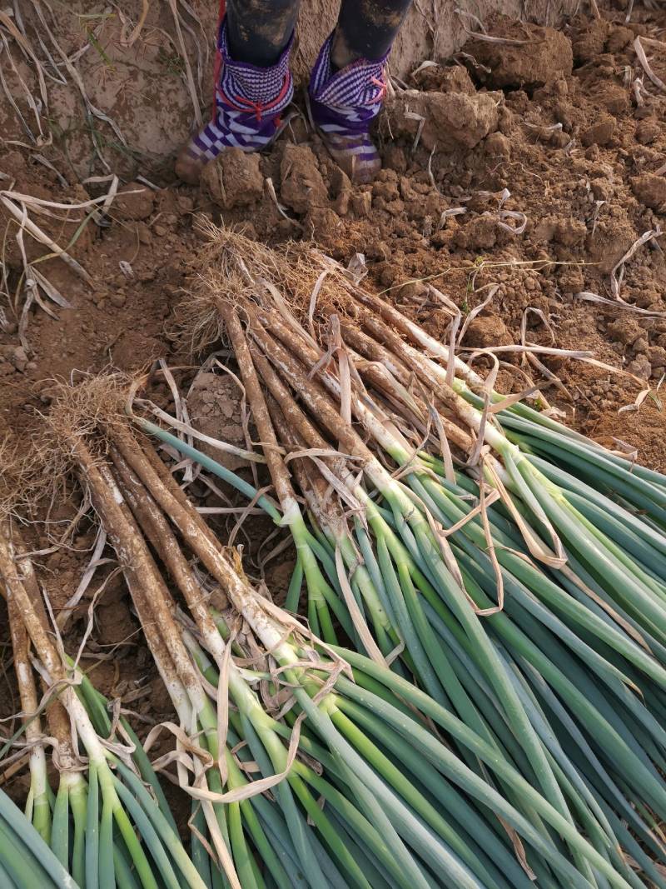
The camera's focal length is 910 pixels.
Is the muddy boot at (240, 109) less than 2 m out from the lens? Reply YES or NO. YES
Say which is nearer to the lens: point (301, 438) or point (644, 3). point (301, 438)
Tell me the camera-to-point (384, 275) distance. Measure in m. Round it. about 1.3 m
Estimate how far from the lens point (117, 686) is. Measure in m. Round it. about 1.0 m
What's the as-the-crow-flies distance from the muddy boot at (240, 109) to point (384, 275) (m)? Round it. about 0.3 m
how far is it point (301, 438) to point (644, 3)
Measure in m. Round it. about 1.1 m
